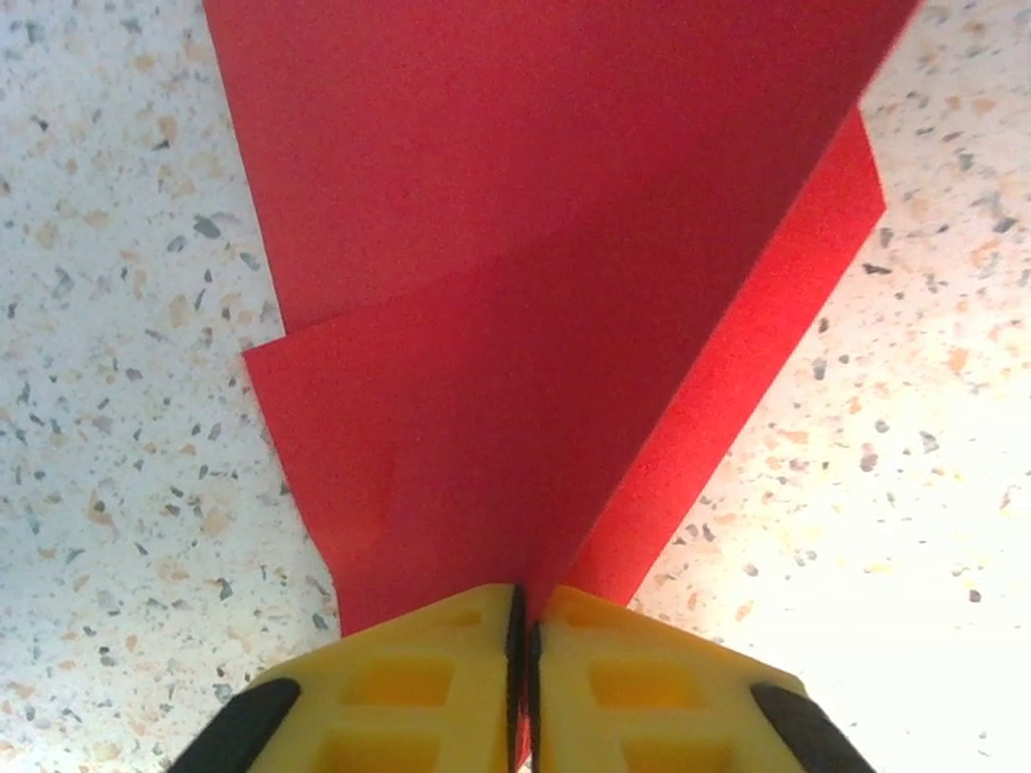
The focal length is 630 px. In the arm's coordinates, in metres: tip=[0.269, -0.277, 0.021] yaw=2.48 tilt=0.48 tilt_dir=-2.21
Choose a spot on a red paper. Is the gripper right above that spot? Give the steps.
Red paper: pixel (524, 200)
Where the gripper would land: (525, 593)
Offset right in the picture ≈ 0.000 m
Offset up in the picture ≈ 0.065 m
Picture right, in the arm's axes = (cos(yaw), sin(yaw)) = (cos(2.48), sin(2.48)) = (-0.789, 0.614)
Picture up, in the arm's axes = (-sin(yaw), cos(yaw)) = (-0.614, -0.789)
Move = offset right × picture right + offset up × picture up = 0.000 × (-0.789, 0.614) + 0.065 × (-0.614, -0.789) = (-0.040, -0.051) m
Target = tip + move = (0.269, -0.277) + (-0.040, -0.051) = (0.229, -0.328) m
Length of the move = √((-0.040)² + (-0.051)²) = 0.065 m
Lined up (within 0.02 m)? 0.065 ≥ 0.02, so no
